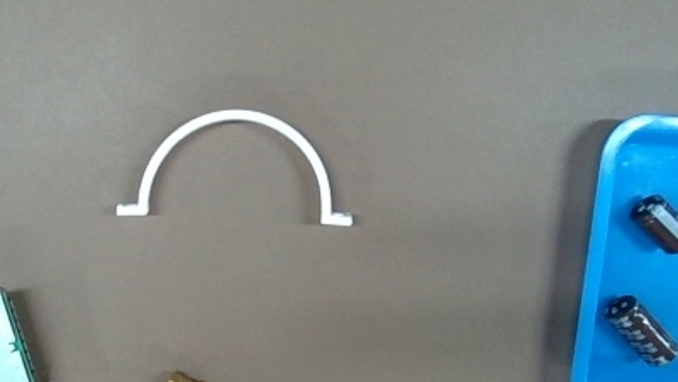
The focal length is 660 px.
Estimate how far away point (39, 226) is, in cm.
57.4
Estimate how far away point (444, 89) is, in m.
0.56
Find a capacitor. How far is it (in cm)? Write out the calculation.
Pixel: (641, 328)
Edges: (610, 300), (671, 361)
Apparent size = √((671 - 610)² + (361 - 300)²) = 86 px
Real size ≈ 7.0 cm
Depth = focal length · real size / apparent size = 660 · 7.0 / 86 = 53.7 cm
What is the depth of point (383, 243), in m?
0.58
